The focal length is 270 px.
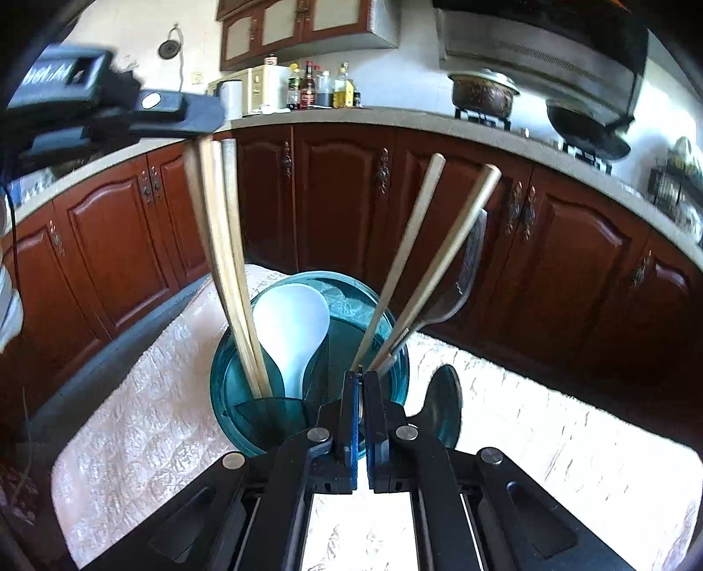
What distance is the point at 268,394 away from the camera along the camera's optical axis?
0.181m

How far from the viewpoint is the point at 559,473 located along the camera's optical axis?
0.572 ft

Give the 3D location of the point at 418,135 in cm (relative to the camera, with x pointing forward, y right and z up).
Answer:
(63.1, 17.9, 49.8)

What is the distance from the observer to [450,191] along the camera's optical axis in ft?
2.239

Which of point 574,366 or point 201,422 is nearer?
point 201,422

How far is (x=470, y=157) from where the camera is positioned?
594 mm

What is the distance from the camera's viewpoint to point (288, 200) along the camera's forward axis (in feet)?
3.337

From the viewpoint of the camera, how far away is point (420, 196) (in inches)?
5.42

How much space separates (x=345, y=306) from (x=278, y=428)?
0.095m

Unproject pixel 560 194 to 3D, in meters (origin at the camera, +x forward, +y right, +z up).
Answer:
(0.503, 0.535, 0.305)

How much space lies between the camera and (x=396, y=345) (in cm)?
15.8

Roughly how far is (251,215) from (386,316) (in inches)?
48.57

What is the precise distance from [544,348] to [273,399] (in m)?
0.921

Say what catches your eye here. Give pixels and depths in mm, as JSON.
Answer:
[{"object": "pale pink quilted cloth", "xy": [145, 421], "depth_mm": 208}, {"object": "teal utensil holder", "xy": [246, 377], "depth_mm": 171}]

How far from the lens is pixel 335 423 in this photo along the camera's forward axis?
0.086 metres

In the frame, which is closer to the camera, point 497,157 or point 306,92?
point 497,157

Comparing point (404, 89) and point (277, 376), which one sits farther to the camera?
point (404, 89)

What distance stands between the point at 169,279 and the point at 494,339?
1375 mm
